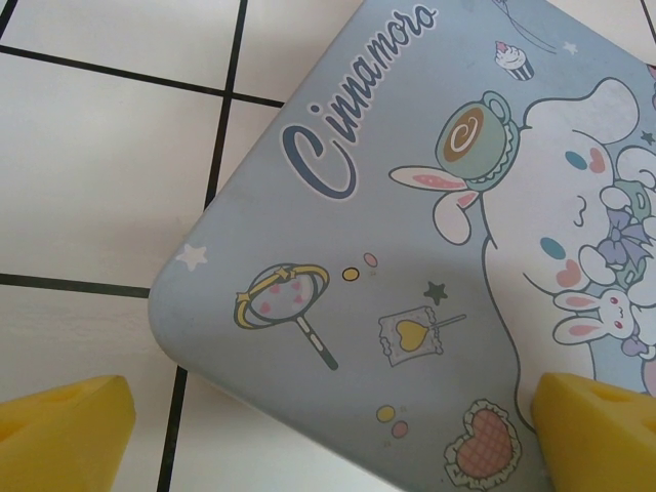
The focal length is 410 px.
<question>How far into the scene is the surface at <569, 472>, counting from the camera? Measure in centimeters. Number only.</question>
<answer>8.1</answer>
<question>Is the surface at <361, 144> or the surface at <260, 400> the nearer one?</question>
<answer>surface at <260, 400></answer>
<question>Depth to the surface at <615, 202>, please. Measure in centimeters. Number only.</question>
<answer>11.6</answer>
